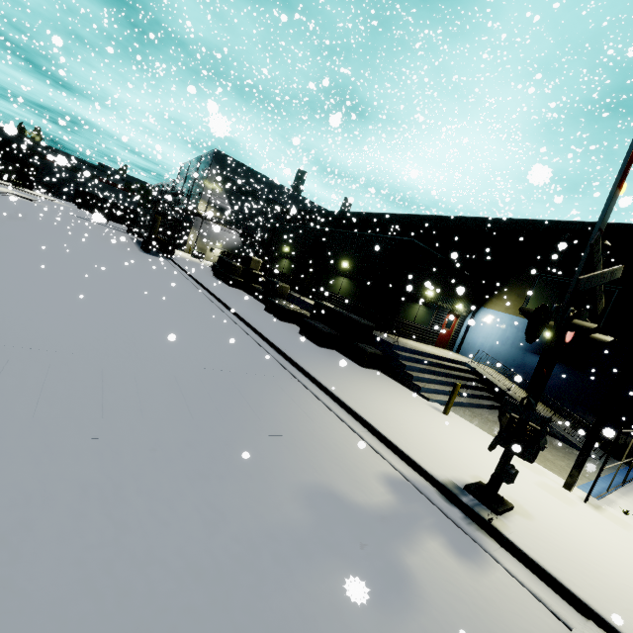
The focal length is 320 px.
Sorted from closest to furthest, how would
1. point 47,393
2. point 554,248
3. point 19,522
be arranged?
point 19,522 → point 47,393 → point 554,248

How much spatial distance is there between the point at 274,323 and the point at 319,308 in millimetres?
2540

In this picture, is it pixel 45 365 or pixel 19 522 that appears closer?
pixel 19 522

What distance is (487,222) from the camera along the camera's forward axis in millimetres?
21109

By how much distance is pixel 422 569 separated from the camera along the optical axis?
4242 mm

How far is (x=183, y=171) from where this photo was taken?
60250 millimetres

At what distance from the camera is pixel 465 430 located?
10039 mm

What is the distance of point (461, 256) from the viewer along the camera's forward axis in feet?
74.8

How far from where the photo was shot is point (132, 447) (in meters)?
4.54

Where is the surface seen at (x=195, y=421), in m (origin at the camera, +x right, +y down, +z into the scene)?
(-2.18, 1.90, 5.71)

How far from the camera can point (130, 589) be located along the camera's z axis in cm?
281

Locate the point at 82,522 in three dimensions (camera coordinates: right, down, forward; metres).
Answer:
(-2.40, 2.12, 3.25)

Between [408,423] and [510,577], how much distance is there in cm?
422

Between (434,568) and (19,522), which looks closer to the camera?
(19,522)

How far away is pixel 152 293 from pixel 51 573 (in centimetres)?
1330

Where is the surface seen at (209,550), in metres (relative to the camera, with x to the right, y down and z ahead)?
(-1.16, 2.53, 3.43)

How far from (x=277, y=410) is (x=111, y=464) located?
3.66 m

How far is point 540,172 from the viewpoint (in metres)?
2.62

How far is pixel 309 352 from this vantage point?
12.8 metres

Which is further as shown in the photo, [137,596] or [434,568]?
[434,568]

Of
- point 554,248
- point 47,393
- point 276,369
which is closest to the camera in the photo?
point 47,393

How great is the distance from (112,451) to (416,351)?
1293 centimetres

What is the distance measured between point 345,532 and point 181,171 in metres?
70.8
